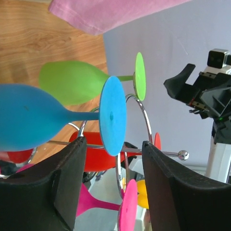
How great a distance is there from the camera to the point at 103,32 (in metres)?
0.314

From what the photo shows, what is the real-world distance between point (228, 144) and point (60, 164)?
1.811 ft

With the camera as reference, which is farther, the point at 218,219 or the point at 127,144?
the point at 127,144

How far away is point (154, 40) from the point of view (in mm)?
779

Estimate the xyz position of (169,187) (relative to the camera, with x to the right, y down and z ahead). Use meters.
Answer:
(0.020, 0.027, 0.069)

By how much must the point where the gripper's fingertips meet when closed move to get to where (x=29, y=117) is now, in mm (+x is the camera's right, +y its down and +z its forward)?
(-85, -18, 38)

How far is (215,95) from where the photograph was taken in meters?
0.392

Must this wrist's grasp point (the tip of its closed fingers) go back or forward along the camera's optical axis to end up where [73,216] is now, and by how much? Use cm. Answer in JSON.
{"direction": "back", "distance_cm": 4.4}

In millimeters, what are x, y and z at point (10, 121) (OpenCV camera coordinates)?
(-104, 6, 185)

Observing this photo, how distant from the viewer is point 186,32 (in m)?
0.730

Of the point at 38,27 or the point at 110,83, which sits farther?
the point at 38,27

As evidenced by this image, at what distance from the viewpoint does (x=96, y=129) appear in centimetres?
71.8

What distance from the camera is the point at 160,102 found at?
876mm

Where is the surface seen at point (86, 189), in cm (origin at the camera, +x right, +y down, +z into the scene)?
(-4.2, 10.5, 26.6)

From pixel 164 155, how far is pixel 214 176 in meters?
0.557

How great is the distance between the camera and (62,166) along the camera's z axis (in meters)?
0.086

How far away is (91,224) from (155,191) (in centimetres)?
70.0

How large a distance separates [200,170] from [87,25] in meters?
0.886

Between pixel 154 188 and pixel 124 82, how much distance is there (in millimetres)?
821

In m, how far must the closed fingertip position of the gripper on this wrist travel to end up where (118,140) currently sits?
0.039

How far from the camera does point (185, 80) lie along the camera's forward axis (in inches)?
18.93

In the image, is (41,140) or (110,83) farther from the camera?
(41,140)

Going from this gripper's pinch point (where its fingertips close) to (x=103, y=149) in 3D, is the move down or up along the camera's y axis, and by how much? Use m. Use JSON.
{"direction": "down", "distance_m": 0.044}

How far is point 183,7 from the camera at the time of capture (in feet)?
2.301

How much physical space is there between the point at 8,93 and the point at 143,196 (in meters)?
0.952

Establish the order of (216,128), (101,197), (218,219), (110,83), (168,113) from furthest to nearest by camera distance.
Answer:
(168,113) → (101,197) → (216,128) → (110,83) → (218,219)

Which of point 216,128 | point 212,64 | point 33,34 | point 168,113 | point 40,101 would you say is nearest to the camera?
point 40,101
